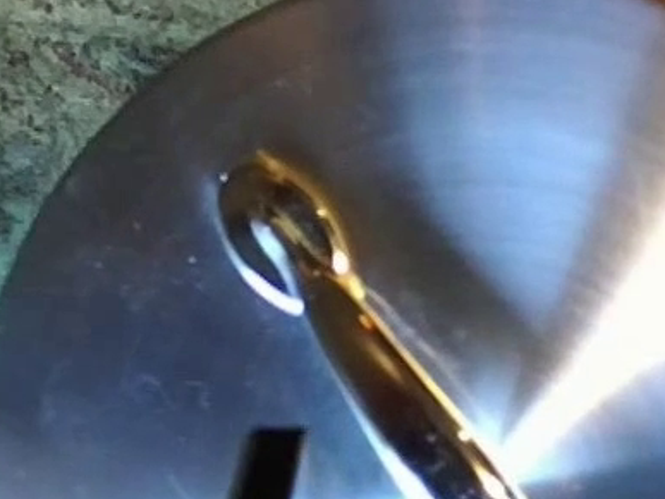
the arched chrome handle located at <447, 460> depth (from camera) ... 8.0 in
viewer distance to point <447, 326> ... 8.8 in
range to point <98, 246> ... 9.1 in
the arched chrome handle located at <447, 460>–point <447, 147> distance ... 2.2 in
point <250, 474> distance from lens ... 5.5 in
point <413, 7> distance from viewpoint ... 8.8 in
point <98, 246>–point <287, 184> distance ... 1.4 in
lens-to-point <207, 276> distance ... 8.9 in
